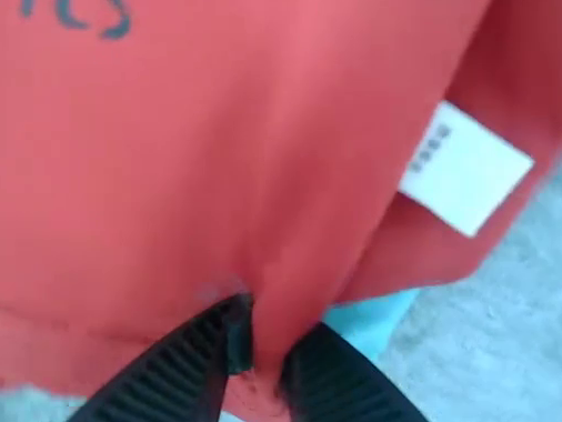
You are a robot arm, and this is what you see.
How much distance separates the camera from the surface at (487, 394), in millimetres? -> That's 174 mm.
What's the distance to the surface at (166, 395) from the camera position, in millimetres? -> The depth is 94 mm.
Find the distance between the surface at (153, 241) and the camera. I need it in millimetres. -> It's 141 mm away.
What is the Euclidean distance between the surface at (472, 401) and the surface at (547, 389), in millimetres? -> About 25 mm apart.
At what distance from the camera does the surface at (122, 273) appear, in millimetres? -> It's about 145 mm away.
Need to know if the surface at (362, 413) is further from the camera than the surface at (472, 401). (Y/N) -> N
